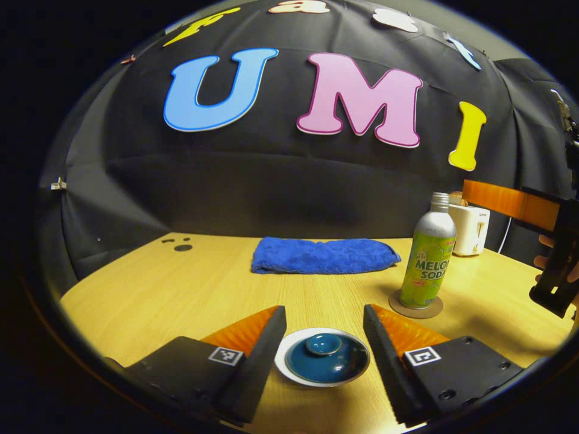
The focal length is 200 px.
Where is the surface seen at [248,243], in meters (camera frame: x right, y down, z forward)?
(-0.123, 0.087, 0.561)

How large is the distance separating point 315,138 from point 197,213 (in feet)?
1.402

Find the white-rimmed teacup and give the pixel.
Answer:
(287,369)

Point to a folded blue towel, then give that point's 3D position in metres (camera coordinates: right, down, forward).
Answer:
[322,255], at (0.074, 0.100, 0.423)

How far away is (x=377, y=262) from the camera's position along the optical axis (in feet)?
1.288

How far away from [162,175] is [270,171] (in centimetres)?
34.8

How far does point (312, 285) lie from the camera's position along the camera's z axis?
337mm

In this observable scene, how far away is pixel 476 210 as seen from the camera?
0.356 meters

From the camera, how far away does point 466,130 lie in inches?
16.19

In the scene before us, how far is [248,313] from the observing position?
246 millimetres

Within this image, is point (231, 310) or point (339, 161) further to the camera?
point (339, 161)

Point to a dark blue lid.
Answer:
[322, 356]

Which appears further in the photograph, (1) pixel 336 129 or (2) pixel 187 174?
(2) pixel 187 174

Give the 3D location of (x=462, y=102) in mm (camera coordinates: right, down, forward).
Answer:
(610, -510, 369)

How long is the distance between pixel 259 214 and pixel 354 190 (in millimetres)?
285

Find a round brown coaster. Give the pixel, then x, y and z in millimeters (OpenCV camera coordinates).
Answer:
[417,313], at (183, 167, 207)

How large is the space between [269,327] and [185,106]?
596 millimetres

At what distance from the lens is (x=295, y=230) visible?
22.75 inches

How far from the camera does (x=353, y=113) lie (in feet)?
1.421

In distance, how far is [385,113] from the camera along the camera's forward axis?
0.425m

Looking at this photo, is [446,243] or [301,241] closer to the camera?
[446,243]
